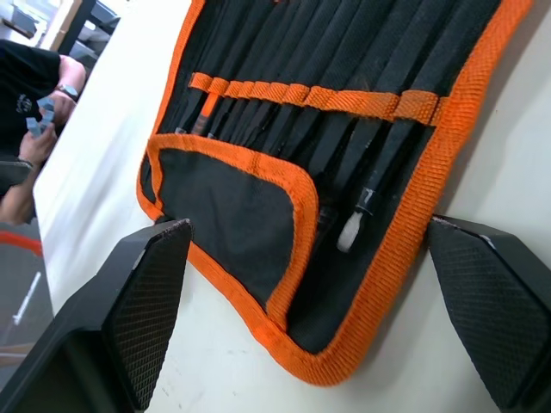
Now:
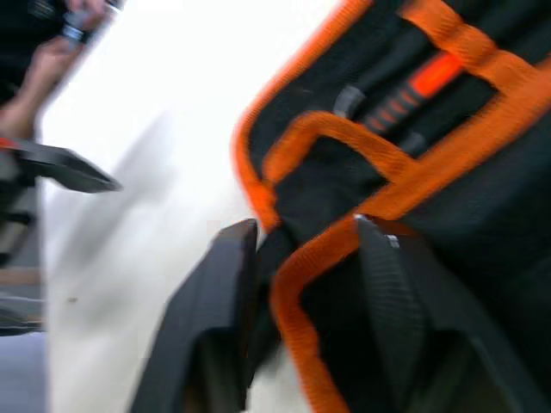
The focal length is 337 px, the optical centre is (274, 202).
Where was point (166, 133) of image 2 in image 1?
[127, 162]
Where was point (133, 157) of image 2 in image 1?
[106, 188]
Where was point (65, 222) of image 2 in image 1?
[63, 254]
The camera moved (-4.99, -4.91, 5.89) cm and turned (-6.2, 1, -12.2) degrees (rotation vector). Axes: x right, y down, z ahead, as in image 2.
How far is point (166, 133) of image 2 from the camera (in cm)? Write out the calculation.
Same point in image 1: (127, 162)
Lens distortion: small
Corrected for the turn = (127, 162) rotated by (6.2, -1, 12.2) degrees = (132, 92)
Disparity in y = 92 - 133 = -41 px
Pixels from centre = 92 - 202 = -110 px
Depth = (focal length * move down - pixels from centre * move ahead) / disparity = (337 * (-4.91) - (-110) * 5.89) / (-41) = (-1654.67 - (-647.9)) / (-41) = -1006.77 / (-41) = 24.6 cm
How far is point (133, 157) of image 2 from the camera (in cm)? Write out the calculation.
Same point in image 1: (106, 188)
Lens distortion: small
Corrected for the turn = (106, 188) rotated by (6.2, -1, 12.2) degrees = (107, 114)
Disparity in y = 114 - 157 = -43 px
Pixels from centre = 114 - 202 = -88 px
Depth = (focal length * move down - pixels from centre * move ahead) / disparity = (337 * (-4.91) - (-88) * 5.89) / (-43) = (-1654.67 - (-518.32)) / (-43) = -1136.35 / (-43) = 26.4 cm
